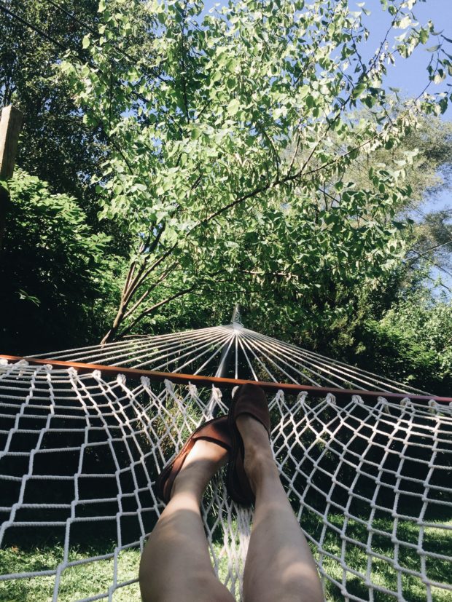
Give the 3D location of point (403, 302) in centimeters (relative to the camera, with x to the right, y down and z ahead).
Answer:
(328, 3, 926)

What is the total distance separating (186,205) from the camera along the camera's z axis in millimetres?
2746

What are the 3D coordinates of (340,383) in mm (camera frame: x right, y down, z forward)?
(1153, 840, 5070)

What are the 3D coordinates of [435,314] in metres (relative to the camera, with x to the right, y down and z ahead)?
(3.37, 0.21, 8.07)

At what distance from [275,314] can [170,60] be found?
73.2 inches

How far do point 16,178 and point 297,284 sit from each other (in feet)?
6.52

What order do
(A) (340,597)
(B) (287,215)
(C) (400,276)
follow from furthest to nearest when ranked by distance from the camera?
1. (C) (400,276)
2. (B) (287,215)
3. (A) (340,597)

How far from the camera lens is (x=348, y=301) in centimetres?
594

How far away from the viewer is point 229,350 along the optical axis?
7.83 feet

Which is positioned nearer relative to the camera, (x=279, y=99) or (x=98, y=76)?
(x=279, y=99)

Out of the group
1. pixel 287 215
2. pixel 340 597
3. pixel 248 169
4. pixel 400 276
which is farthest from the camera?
pixel 400 276

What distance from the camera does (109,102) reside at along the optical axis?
319 cm

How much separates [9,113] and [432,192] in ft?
53.7

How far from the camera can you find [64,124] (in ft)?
33.3

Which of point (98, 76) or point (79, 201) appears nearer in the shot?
point (98, 76)

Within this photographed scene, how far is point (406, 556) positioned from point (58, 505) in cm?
271

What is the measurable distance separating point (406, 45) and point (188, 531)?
8.99ft

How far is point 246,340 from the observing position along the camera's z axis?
250cm

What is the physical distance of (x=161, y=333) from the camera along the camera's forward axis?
4641 millimetres

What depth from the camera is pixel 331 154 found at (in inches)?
112

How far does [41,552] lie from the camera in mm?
2438

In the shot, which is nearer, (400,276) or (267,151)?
(267,151)

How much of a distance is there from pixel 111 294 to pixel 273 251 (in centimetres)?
159
